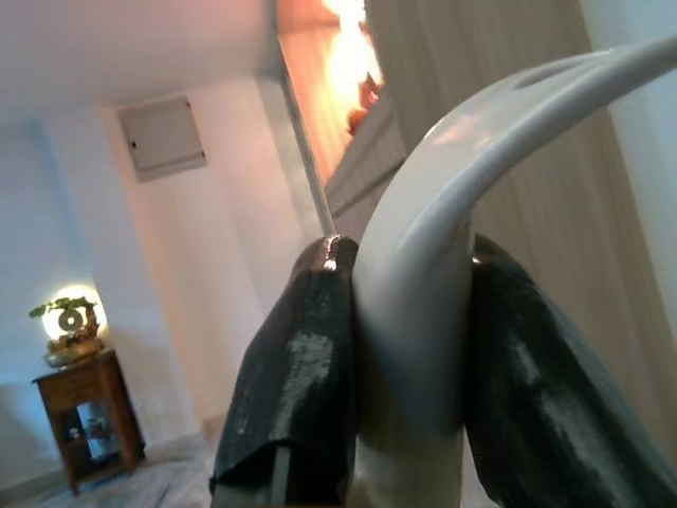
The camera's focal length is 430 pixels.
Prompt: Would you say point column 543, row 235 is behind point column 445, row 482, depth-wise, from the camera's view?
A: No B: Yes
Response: B

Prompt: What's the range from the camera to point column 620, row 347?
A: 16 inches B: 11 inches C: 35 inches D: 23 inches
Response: C

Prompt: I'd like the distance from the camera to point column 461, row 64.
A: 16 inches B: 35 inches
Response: B

